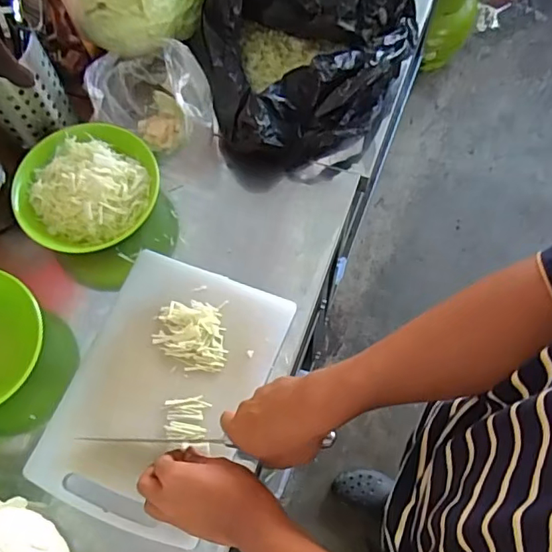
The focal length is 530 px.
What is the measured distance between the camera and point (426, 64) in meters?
1.707

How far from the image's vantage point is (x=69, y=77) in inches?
30.89

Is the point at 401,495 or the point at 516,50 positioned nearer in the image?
the point at 401,495

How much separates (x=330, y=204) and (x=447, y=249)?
0.910 metres

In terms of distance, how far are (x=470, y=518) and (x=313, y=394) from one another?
155 mm

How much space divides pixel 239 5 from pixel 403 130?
3.406 feet

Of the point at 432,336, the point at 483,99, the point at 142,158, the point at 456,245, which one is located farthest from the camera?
the point at 483,99

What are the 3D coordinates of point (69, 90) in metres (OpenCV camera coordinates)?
(-0.288, -0.252, 0.791)

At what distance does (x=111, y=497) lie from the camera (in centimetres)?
54.9

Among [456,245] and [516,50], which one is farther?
[516,50]

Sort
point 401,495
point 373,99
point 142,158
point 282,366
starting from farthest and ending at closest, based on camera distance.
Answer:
point 373,99, point 142,158, point 282,366, point 401,495

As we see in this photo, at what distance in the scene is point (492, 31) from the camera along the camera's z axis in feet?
5.986

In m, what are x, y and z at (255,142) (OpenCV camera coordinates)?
(-0.024, -0.159, 0.685)

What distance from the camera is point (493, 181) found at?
162.0 cm

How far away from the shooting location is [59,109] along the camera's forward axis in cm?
69.8

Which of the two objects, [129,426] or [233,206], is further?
[233,206]

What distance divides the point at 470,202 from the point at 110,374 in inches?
50.64

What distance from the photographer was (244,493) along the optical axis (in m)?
0.450

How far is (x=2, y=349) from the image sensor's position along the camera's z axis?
592 millimetres

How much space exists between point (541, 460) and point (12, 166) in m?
0.686

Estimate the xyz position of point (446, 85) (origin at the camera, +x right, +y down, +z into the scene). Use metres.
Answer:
(0.526, -0.572, 1.737)

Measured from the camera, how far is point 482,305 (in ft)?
1.307

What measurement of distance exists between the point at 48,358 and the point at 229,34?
466mm
